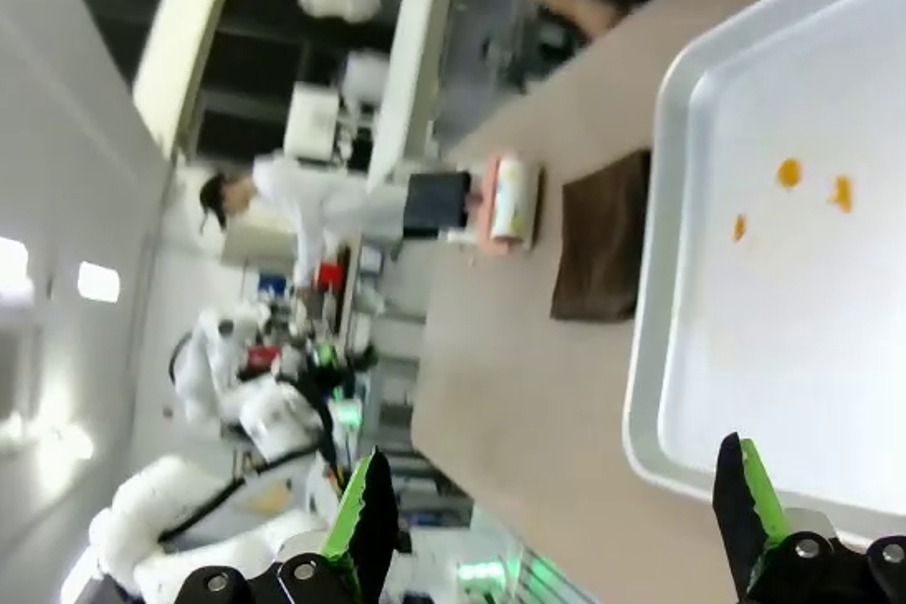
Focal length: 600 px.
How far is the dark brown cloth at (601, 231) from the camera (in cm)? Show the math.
Real size: about 15.7 cm
Edges: (593, 320), (607, 166)
Size in pixels = sqrt((607 - 593)^2 + (320 - 166)^2) = 155 px
Distance = focal length * real size / size in pixels = 600 * 15.7 / 155 = 60.8 cm
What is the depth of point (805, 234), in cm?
34.0
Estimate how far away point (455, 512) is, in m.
2.455
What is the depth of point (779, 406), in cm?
33.9
